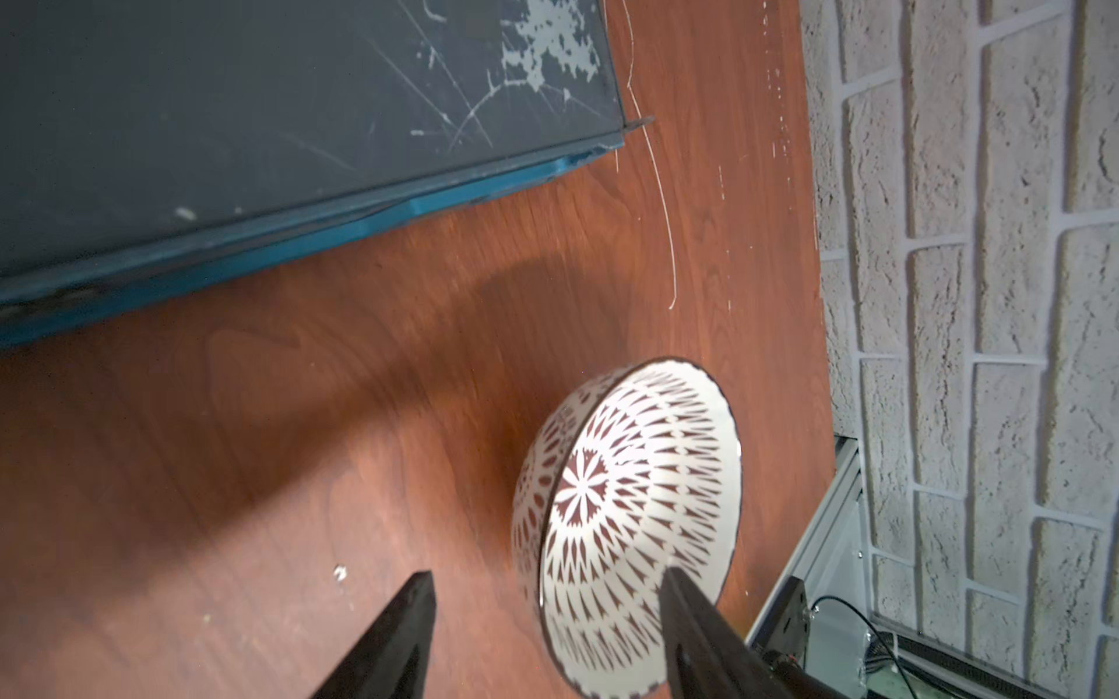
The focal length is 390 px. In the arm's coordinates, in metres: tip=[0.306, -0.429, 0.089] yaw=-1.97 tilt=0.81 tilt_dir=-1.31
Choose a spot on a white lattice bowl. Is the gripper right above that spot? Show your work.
White lattice bowl: at (627, 501)
Spot straight below the gripper: (433, 500)
Error right in the picture ≈ 0.086 m
Error up in the picture ≈ -0.014 m
Picture right, in the arm's axes = (cos(yaw), sin(yaw)) = (cos(-1.97), sin(-1.97)) = (-0.389, -0.921)
Picture up, in the arm's axes = (-sin(yaw), cos(yaw)) = (0.921, -0.389)
Move = error right · picture right + error up · picture up = 0.086 · (-0.389, -0.921) + (-0.014) · (0.921, -0.389) = (-0.046, -0.074) m
Goal = tip + move = (0.306, -0.429) + (-0.046, -0.074) = (0.260, -0.503) m
Length of the move = √((-0.046)² + (-0.074)²) = 0.087 m
Lined up (within 0.02 m)? 0.087 ≥ 0.02, so no
